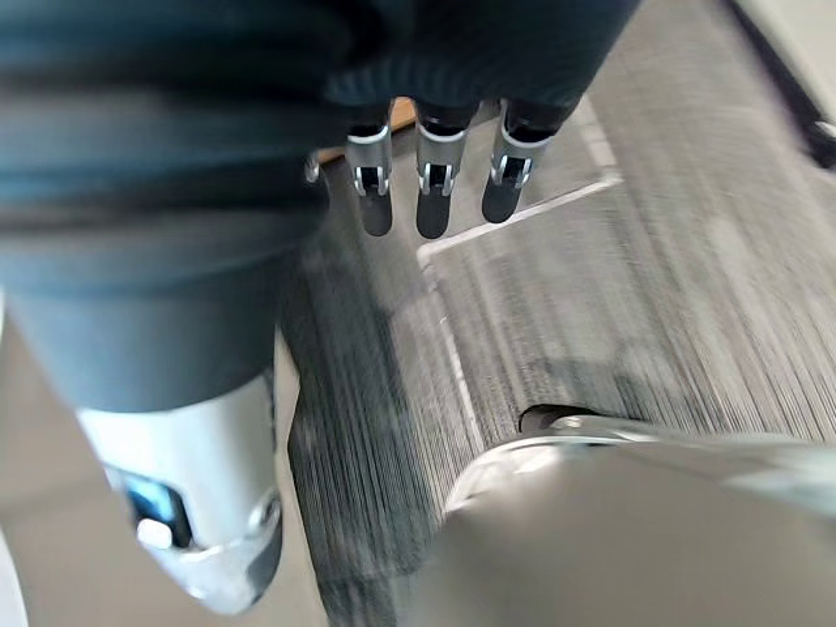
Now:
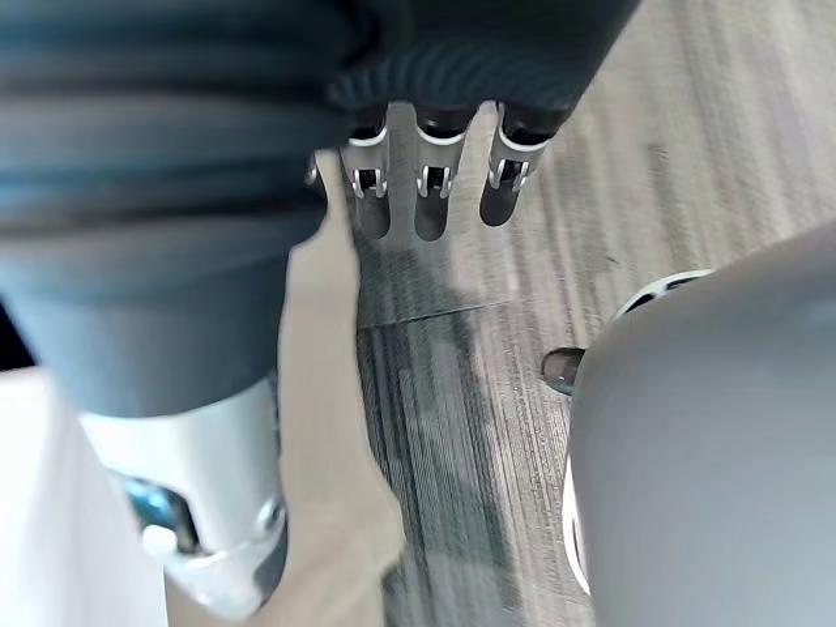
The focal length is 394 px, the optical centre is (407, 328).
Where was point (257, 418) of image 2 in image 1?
on the gripper
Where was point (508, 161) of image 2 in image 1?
on the gripper
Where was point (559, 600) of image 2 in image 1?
out of view
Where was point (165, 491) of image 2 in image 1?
on the gripper
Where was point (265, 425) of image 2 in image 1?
on the gripper
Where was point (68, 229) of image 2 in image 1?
on the gripper
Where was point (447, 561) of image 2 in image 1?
out of view
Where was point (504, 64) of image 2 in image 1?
on the gripper
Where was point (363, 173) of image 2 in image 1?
on the gripper
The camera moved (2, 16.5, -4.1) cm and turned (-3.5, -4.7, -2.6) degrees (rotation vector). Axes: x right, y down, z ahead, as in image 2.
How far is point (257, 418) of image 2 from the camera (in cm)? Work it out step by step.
Match in image 1: it moves with the camera, so can't triangulate
Estimated depth ~ 6.9 cm
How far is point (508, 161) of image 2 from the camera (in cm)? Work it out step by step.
Match in image 1: it moves with the camera, so can't triangulate
Estimated depth ~ 12.9 cm
